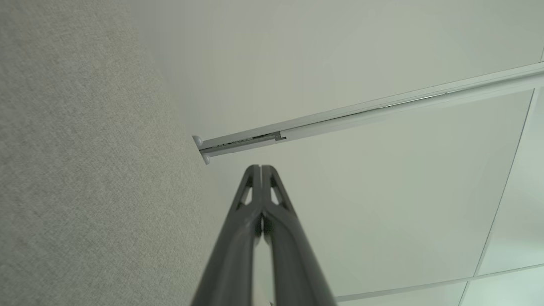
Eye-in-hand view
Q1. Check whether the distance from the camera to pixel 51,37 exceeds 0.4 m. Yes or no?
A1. No.

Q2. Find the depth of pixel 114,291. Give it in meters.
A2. Roughly 0.173 m.

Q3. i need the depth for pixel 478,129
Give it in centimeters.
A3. Roughly 78.3 cm.

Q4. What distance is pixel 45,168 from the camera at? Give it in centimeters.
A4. Roughly 14.6 cm.

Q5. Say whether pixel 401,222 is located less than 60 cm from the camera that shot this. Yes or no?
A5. No.

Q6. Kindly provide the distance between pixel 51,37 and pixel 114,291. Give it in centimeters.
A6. Roughly 19.7 cm.

